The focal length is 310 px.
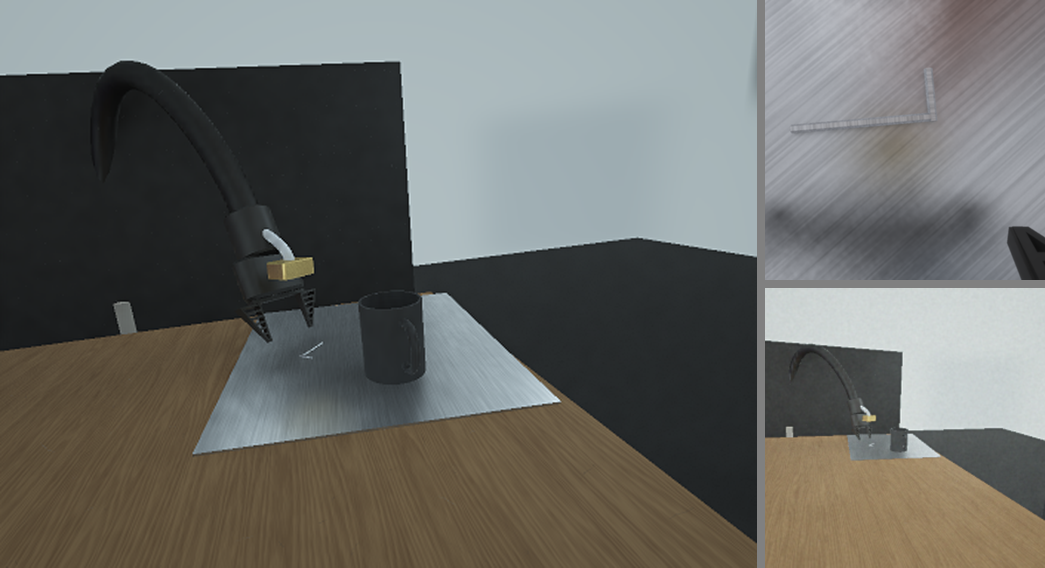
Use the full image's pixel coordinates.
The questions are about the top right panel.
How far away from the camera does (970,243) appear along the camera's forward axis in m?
0.11

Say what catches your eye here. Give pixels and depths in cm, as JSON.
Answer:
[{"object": "hex key", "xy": [878, 120], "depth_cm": 10.8}]

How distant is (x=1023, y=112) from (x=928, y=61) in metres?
0.04

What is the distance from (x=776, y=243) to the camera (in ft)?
0.36

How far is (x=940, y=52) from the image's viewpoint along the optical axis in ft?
0.37

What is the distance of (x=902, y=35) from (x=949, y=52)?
0.02 m

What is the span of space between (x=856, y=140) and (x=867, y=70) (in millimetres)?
26

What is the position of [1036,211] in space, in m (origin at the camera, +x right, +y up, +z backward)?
(0.049, -0.027, -0.112)

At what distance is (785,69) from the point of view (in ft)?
0.36

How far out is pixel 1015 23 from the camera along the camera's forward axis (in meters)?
0.11

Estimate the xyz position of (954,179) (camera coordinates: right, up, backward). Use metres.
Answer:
(0.018, -0.015, -0.111)

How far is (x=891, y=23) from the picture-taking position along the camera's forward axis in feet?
0.37

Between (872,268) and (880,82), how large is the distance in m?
0.07

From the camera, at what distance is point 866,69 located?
0.11 meters

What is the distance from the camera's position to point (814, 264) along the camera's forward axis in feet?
0.36
